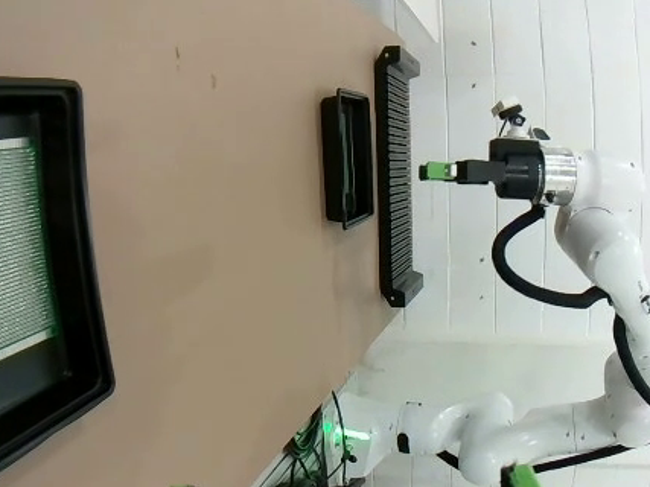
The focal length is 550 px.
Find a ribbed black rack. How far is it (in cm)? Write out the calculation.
Pixel: (395, 67)
Edge pixels: (396, 46), (400, 306)
Span in the image = √((400 − 396)² + (306 − 46)²) = 260 px
True span ≈ 47.5 cm
Depth = focal length × true span ÷ span in the image = 550 × 47.5 ÷ 260 = 100.5 cm
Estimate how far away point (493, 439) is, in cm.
103.7
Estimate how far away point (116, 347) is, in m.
0.354
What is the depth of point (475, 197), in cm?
210.7
